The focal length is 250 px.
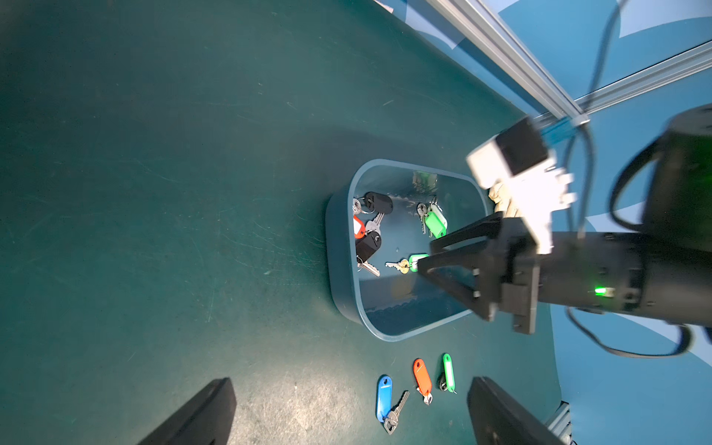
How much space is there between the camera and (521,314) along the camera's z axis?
183mm

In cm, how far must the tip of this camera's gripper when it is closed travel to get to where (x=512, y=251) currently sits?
16.6

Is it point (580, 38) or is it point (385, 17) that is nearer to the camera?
point (385, 17)

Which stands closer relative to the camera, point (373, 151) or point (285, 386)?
point (285, 386)

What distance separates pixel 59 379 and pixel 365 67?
390mm

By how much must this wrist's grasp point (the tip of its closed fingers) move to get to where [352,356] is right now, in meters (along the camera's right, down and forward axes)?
(0.000, 0.078, 0.184)

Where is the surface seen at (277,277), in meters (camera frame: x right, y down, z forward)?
(-0.071, 0.039, 0.238)

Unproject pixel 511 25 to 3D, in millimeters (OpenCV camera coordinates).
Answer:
(257, -317, 401)

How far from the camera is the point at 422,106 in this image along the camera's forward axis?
0.388 m

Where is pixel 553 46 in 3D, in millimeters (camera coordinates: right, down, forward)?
(367, -322, 454)

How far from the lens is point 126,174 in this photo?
0.181 metres

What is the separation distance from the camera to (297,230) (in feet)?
0.828

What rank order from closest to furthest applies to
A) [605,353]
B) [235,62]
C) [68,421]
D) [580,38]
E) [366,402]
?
[68,421] → [235,62] → [366,402] → [580,38] → [605,353]

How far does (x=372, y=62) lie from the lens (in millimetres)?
333

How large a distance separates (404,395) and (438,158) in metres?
0.326

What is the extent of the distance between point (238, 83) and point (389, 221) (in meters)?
0.216

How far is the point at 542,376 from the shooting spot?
577mm

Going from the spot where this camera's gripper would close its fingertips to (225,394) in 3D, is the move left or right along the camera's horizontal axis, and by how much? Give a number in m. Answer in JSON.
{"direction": "left", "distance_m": 0.045}

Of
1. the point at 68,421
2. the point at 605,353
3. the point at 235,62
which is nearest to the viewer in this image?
the point at 68,421

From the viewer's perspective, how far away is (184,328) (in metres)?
0.193

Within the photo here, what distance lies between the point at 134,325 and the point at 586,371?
878 millimetres

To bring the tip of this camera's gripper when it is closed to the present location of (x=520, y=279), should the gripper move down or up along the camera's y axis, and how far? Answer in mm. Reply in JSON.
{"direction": "up", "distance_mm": 20}

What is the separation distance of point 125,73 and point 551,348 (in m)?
0.883

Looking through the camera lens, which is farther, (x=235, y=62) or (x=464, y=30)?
(x=464, y=30)

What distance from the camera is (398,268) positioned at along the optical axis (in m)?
0.327

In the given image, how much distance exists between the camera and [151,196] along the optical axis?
18.8cm

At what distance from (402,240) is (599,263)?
0.196 meters
